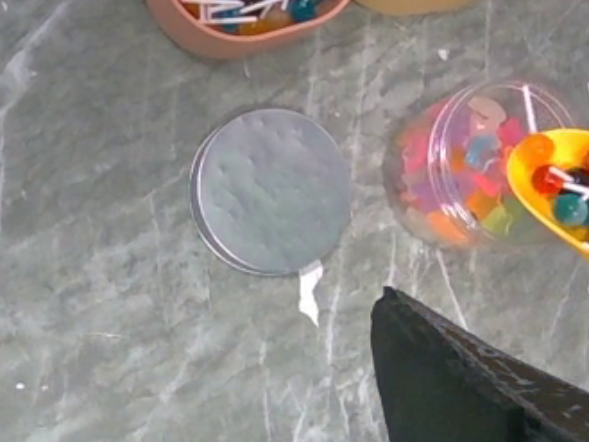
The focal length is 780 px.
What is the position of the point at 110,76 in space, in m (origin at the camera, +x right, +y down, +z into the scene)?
(-0.091, -0.071, 0.371)

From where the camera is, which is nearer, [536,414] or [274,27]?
[536,414]

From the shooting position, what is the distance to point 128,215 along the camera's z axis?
370 mm

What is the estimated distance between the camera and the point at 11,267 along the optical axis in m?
0.347

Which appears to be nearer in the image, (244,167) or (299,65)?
(244,167)

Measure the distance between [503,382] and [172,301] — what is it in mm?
290

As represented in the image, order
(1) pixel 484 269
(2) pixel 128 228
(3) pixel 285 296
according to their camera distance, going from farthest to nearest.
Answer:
(1) pixel 484 269, (3) pixel 285 296, (2) pixel 128 228

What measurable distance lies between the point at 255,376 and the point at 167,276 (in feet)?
0.221

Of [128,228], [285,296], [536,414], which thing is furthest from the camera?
[285,296]

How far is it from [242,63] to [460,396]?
31.6cm

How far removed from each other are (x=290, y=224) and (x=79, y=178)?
0.348 feet

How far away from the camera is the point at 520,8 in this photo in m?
0.466

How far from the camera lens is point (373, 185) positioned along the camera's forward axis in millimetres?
423

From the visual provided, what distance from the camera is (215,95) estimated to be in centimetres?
39.2

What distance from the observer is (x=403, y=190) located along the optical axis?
41.0 cm

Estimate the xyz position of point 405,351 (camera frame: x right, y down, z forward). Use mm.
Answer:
(17, 21, 129)

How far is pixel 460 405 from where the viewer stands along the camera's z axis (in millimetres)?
104

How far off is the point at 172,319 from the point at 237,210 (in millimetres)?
62

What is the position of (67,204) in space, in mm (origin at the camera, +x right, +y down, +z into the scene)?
(-109, -8, 359)

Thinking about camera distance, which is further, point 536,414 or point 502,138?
point 502,138

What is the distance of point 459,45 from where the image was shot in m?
0.448

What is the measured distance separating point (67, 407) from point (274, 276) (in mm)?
121

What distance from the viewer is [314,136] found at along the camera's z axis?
0.397 m
